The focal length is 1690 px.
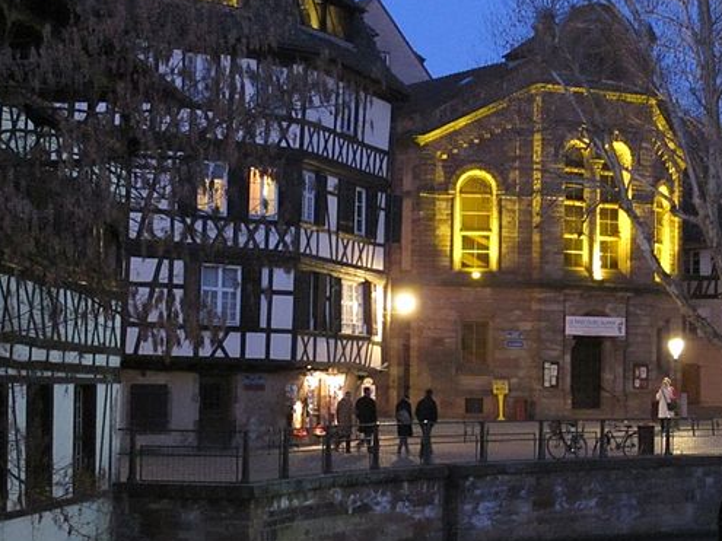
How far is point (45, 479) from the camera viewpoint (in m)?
21.9

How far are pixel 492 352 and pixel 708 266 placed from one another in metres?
14.2

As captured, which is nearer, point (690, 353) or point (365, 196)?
point (365, 196)

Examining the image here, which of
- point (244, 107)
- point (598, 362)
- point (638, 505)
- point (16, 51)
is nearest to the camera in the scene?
point (244, 107)

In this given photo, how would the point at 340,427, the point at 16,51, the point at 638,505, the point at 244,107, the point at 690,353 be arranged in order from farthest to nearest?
the point at 690,353 → the point at 638,505 → the point at 340,427 → the point at 16,51 → the point at 244,107

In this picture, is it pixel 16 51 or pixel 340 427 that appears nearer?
pixel 16 51

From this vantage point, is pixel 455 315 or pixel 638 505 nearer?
pixel 638 505

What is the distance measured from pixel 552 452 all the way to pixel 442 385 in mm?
14026

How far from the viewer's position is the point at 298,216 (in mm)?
35886

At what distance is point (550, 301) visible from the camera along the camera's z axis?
4673cm

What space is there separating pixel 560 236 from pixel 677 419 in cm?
1276

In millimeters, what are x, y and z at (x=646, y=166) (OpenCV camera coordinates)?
(8093, -2935, 47736)

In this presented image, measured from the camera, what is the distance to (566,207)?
47.7m

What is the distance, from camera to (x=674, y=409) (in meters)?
39.2

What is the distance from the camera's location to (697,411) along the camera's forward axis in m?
55.5

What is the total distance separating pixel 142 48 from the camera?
560 inches

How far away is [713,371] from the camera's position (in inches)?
2281

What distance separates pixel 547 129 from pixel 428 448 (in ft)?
42.1

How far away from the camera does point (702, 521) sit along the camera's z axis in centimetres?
3386

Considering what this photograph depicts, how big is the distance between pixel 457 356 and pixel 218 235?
31.7 metres

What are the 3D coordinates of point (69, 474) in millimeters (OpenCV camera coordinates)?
(-3857, 2703, 22539)

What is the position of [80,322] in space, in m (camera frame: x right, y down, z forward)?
(-3.83, 0.72, 23.32)

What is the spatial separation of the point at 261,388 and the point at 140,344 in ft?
13.3
